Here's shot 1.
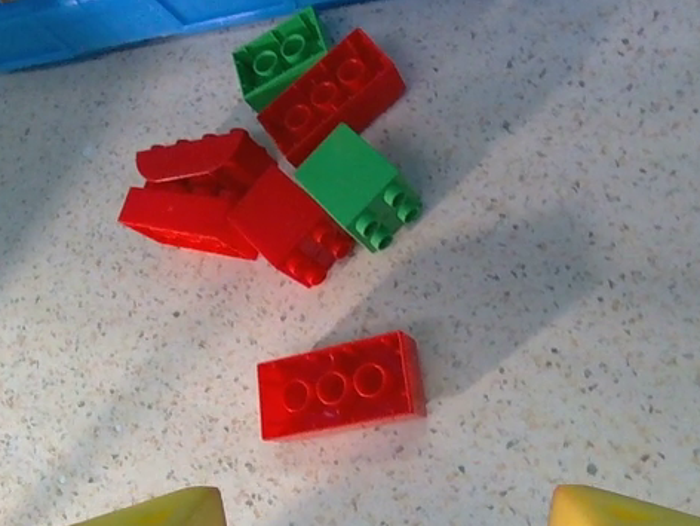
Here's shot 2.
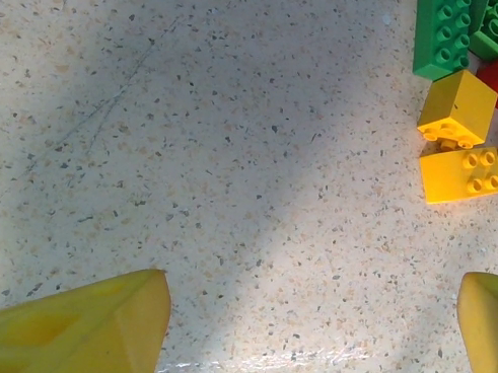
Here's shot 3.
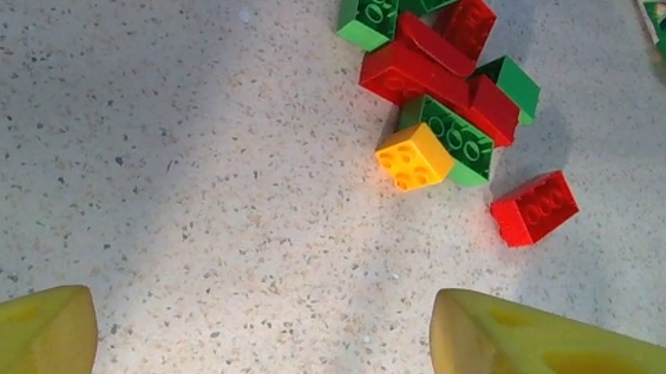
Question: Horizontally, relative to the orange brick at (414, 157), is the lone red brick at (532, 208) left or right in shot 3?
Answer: right

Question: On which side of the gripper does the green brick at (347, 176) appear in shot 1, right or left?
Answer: left

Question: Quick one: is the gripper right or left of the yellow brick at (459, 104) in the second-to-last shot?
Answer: left

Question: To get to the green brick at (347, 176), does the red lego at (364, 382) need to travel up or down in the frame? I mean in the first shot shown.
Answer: up

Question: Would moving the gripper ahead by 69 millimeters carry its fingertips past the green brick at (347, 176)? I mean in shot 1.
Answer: no

